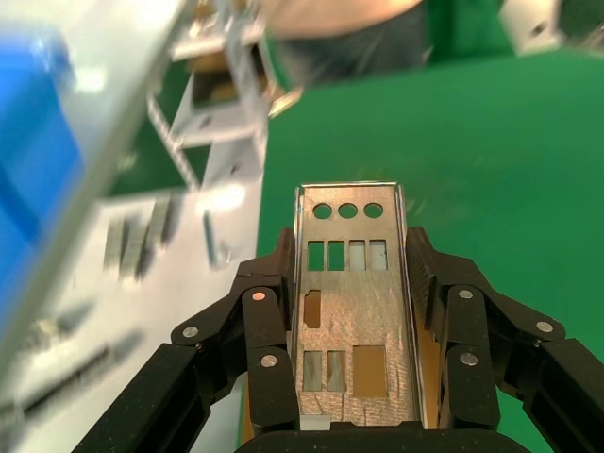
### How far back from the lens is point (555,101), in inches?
~23.3 inches

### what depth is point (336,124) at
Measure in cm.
~62.5 centimeters

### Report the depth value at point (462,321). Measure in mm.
~105 millimeters

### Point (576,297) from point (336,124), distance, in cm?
~39.3 centimeters

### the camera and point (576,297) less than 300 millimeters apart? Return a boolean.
false

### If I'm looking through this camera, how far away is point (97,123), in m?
~0.203 meters

